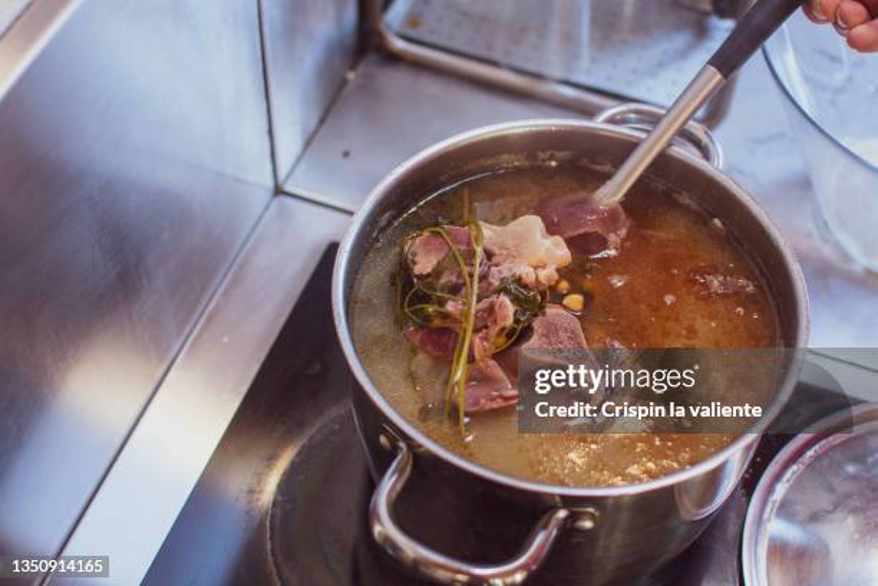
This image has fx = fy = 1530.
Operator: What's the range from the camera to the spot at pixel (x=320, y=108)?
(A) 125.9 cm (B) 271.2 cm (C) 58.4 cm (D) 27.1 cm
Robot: A
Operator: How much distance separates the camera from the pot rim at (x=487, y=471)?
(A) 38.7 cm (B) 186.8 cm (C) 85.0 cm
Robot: C
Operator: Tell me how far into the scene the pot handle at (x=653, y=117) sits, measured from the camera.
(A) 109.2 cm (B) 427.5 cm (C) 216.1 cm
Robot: A
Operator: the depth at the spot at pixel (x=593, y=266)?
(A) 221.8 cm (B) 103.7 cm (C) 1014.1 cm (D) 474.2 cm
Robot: B
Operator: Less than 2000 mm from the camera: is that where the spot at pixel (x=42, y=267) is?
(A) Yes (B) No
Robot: A
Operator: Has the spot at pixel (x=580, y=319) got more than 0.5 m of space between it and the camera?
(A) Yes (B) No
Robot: A
